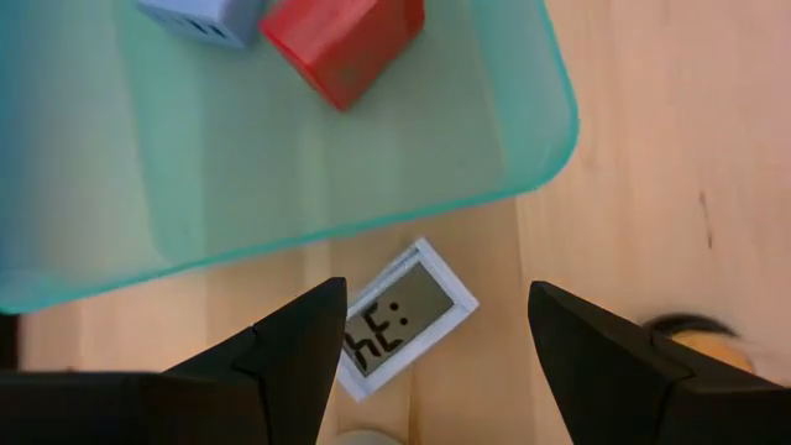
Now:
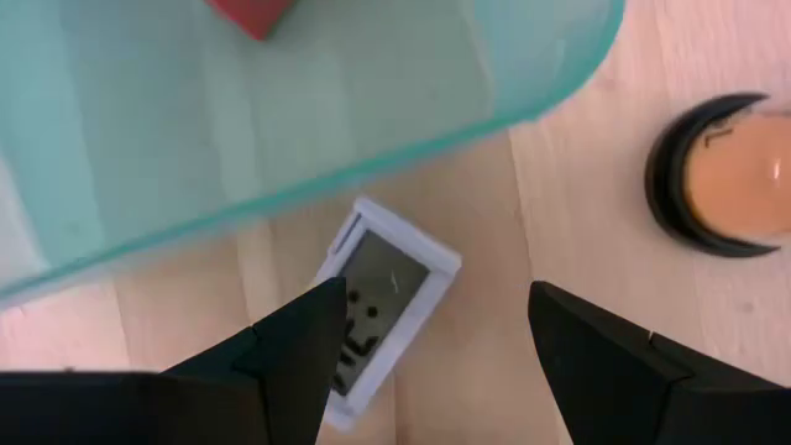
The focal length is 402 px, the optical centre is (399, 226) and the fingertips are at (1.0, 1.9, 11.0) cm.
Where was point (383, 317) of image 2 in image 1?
[412, 326]
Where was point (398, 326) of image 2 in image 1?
[424, 335]
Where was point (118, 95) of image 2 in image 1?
[232, 143]
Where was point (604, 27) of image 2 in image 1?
[570, 128]
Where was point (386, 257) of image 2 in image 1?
[425, 283]
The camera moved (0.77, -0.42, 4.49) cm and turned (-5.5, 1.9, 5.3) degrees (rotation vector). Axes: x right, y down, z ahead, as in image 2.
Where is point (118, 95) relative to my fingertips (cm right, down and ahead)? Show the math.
In image 1: (232, 143)
Lens distortion: small
With the camera's turn undone = (232, 143) rotated by (5.5, -1.9, -5.3) degrees = (203, 118)
Disparity in x = 203 - 118 = 85 px
Pixels from centre = 203 - 399 = -196 px
Depth = (focal length · move right - pixels from centre · move ahead) / disparity = (402 · 0.77 - (-196) · 4.49) / 85 = (309.54 - (-880.04)) / 85 = 1189.58 / 85 = 14.0 cm
Right of the camera = (x - centre x) · depth / focal length = (118 - 399) · 14.0 / 402 = -9.8 cm
Down from the camera = (y - centre y) · depth / focal length = (95 - 226) · 14.0 / 402 = -4.6 cm
Offset = (right, down, depth) - fingertips = (-9.8, -4.6, 14.0) - (1.0, 1.9, 11.0) = (-10.8, -6.5, 3.0) cm
Would the fingertips close on that exact spot? no
